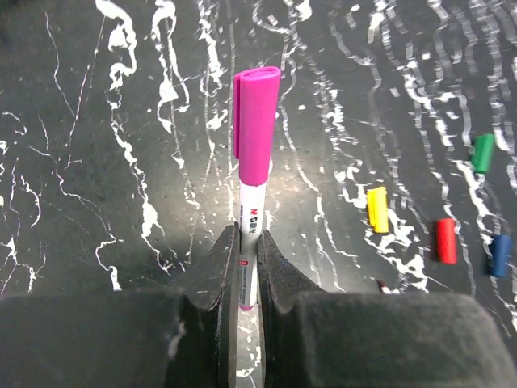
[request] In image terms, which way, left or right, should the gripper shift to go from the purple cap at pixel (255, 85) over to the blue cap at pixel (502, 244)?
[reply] right
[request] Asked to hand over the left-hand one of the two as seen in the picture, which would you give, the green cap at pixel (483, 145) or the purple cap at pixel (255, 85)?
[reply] the purple cap
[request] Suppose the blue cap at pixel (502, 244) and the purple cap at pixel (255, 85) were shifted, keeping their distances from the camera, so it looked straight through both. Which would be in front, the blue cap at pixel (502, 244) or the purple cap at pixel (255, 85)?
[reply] the purple cap
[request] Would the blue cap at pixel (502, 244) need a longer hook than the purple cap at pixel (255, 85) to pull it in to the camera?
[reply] yes
